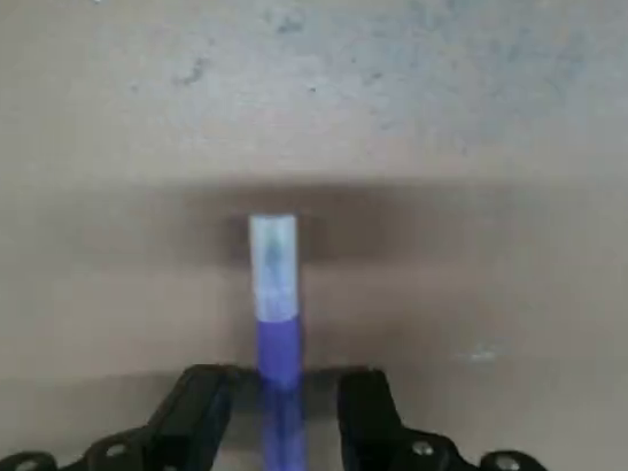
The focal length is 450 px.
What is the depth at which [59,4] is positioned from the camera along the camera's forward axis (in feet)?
0.462

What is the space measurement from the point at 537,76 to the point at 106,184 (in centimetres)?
14.8

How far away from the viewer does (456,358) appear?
0.163 m

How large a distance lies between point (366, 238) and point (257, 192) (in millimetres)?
41

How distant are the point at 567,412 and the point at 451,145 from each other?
112mm

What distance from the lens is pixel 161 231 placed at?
0.501 feet

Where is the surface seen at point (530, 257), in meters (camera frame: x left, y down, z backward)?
(-0.077, 0.008, -0.157)

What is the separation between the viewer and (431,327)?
160mm

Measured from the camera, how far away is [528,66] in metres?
0.147

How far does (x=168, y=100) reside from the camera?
0.479 ft

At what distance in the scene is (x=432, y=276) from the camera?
157mm

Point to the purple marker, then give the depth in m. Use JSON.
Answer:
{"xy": [280, 367], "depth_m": 0.149}

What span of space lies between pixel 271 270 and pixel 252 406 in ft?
0.186

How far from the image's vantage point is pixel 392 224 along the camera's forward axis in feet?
0.505

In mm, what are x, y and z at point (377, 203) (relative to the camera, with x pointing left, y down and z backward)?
(-22, -11, -153)
